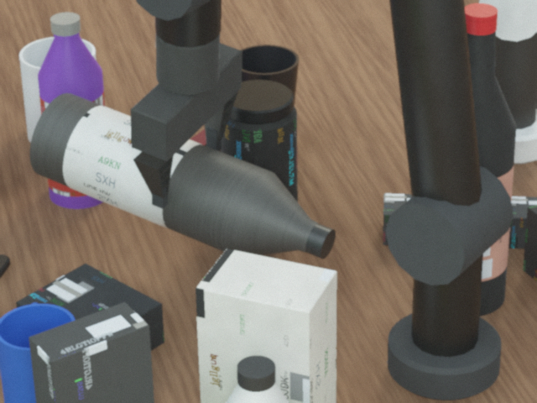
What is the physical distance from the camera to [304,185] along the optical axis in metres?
1.791

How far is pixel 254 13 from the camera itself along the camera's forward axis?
2177 mm

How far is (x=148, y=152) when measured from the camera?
1.504m

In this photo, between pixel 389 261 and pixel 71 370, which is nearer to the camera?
pixel 71 370

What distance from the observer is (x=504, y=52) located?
5.819 ft

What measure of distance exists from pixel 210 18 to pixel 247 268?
0.243 metres

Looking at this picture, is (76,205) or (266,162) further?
(76,205)

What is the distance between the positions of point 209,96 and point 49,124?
182mm

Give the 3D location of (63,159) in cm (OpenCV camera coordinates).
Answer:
(-20.0, -4.0, 161.1)

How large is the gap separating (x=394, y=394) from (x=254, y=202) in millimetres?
222

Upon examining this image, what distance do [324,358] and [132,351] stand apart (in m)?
0.166

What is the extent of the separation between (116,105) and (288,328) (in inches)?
28.11

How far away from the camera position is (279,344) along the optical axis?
1317 millimetres

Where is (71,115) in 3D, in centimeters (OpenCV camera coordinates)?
(-19.2, -8.4, 161.7)

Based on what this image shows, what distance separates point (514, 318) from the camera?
1.569 metres

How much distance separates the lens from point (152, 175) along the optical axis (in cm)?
151.9

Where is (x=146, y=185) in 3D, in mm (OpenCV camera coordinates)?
(-116, -16, 1574)

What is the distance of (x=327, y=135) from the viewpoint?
1.886 m

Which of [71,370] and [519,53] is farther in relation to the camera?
[519,53]

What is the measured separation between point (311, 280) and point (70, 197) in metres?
0.492

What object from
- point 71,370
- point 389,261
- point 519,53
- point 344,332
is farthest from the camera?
point 519,53

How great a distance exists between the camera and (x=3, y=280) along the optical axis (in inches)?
64.58

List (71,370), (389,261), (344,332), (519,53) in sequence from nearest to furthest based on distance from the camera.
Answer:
1. (71,370)
2. (344,332)
3. (389,261)
4. (519,53)
